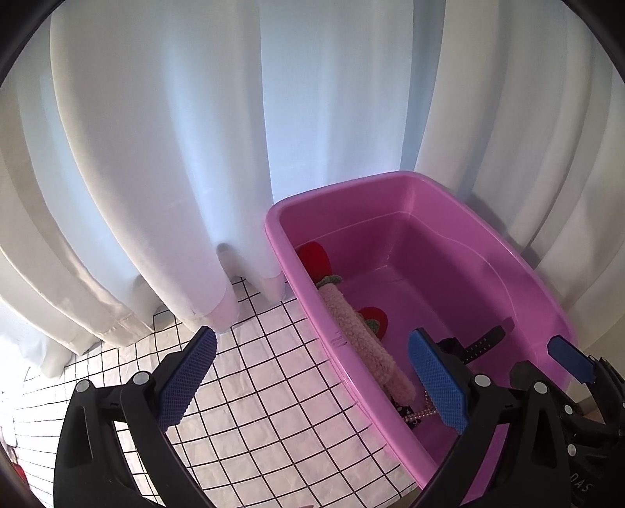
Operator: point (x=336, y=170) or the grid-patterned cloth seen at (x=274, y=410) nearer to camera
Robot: The grid-patterned cloth seen at (x=274, y=410)
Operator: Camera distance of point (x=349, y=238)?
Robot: 14 in
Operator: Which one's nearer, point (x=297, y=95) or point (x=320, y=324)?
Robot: Point (x=320, y=324)
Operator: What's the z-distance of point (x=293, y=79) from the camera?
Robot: 8 in
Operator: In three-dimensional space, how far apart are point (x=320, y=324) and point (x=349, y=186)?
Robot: 7 in
